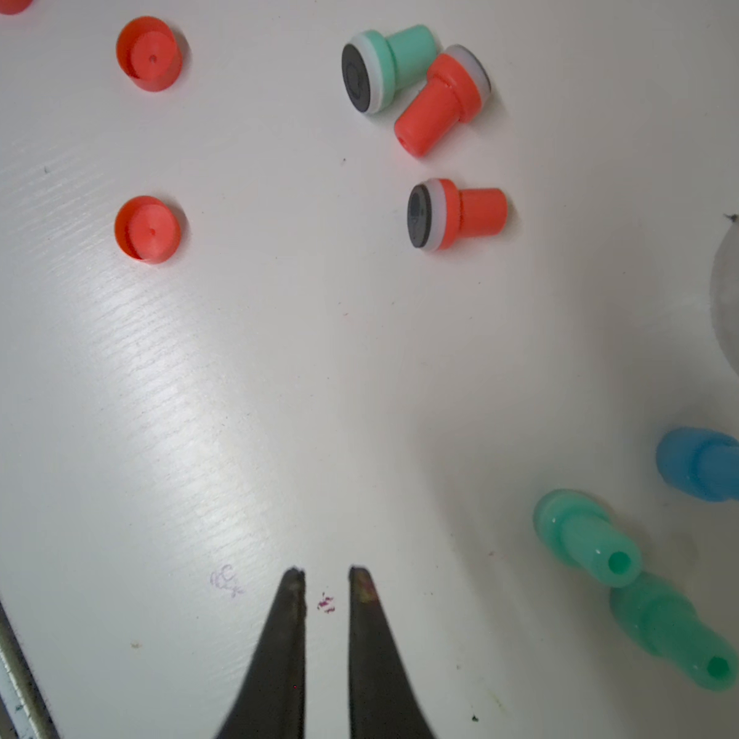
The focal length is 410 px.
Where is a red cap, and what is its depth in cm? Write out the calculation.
Location: (146, 44)
Edges: (119, 65), (177, 44)
Span in the image = sqrt((177 - 119)**2 + (65 - 44)**2) = 62 px
True span ~ 2.7 cm
Depth = focal length * true span / span in the image = 410 * 2.7 / 62 = 17.9 cm
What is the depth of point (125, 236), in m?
0.19
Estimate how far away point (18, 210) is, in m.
0.19
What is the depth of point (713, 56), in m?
0.19
